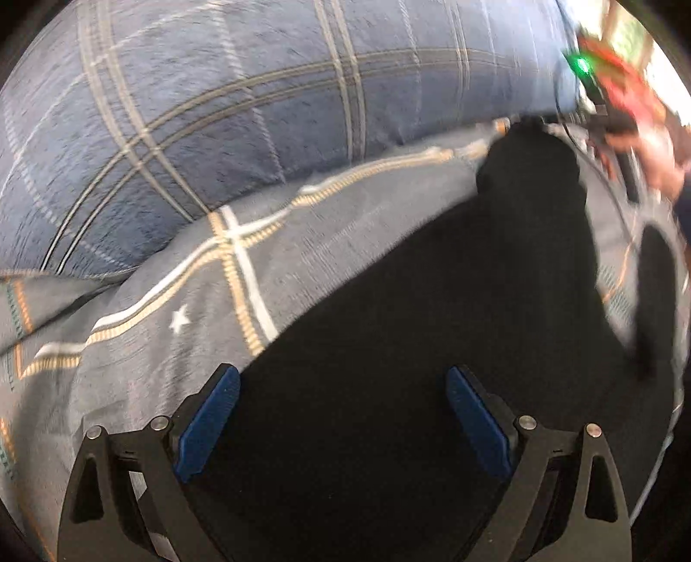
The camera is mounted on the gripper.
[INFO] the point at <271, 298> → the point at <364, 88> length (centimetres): 18.5
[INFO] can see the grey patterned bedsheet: yes
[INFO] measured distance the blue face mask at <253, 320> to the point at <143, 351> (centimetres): can't see any blue face mask
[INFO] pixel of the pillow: <259, 129>
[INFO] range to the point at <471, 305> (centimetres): 12.5
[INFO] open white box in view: no
